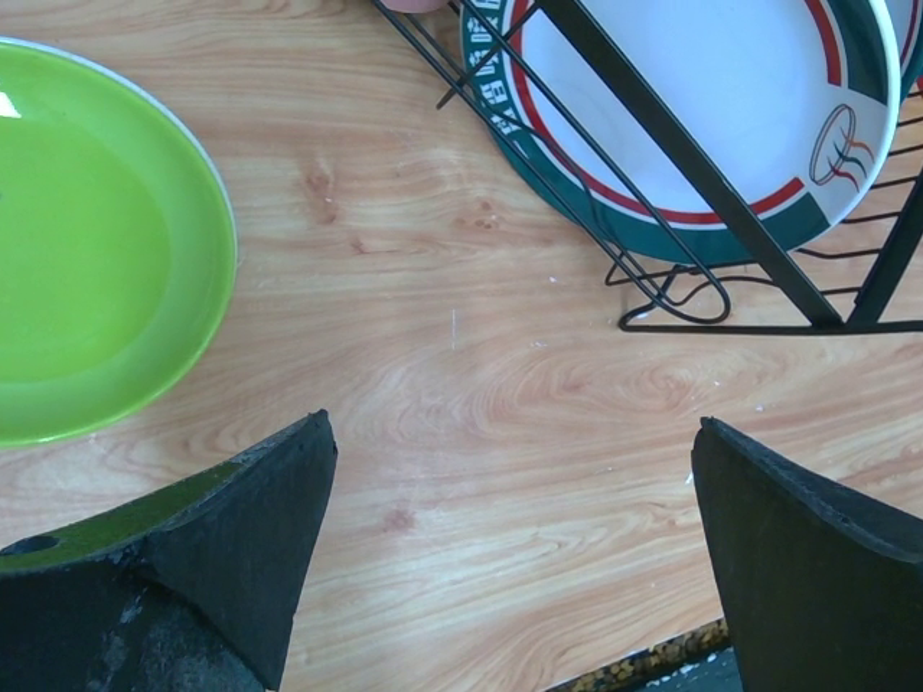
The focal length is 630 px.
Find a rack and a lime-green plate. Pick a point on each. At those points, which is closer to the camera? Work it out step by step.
Rack: pixel (671, 284), depth ≈ 38.9 cm
Lime-green plate: pixel (68, 227), depth ≈ 25.0 cm
Depths: 25.0 < 38.9
Answer: lime-green plate
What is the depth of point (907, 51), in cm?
26.3
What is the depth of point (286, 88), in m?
0.302
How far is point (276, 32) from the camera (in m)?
0.301
